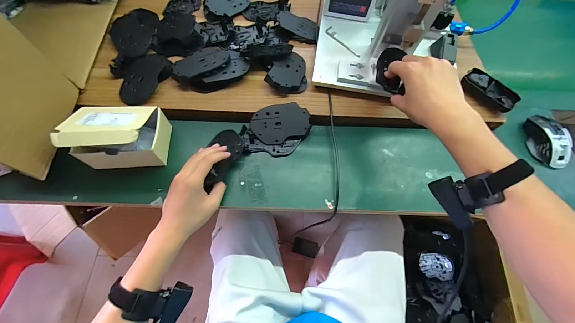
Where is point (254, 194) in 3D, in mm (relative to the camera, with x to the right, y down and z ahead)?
(-59, 58, 434)

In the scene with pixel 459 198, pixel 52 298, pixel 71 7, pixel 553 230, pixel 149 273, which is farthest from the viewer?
pixel 52 298

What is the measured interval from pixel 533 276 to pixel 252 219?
1.524 feet

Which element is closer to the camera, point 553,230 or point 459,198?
point 553,230

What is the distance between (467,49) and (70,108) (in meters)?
0.840

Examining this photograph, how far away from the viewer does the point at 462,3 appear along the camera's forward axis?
759 mm

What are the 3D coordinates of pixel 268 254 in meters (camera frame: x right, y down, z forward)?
(-0.044, 0.212, 0.557)

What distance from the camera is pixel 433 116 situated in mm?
327

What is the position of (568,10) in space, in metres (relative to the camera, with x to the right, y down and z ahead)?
(1.047, -0.563, 0.911)

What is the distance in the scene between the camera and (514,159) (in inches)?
10.83

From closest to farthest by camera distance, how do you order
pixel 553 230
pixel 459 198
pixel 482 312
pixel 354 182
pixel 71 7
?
pixel 553 230 < pixel 459 198 < pixel 354 182 < pixel 71 7 < pixel 482 312

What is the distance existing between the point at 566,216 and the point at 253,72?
0.504 m

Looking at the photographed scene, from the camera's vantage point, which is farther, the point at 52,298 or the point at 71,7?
the point at 52,298

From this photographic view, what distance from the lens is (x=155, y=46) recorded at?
517mm

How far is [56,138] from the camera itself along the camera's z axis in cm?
34.5

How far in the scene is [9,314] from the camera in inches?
36.16

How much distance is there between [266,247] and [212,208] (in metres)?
0.214

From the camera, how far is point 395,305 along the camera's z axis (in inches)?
18.93

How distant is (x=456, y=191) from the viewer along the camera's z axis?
319mm

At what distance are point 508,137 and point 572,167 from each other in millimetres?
113

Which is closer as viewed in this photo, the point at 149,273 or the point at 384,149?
the point at 149,273

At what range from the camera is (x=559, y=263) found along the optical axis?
22.8 cm

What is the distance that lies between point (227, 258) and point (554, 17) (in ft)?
4.822
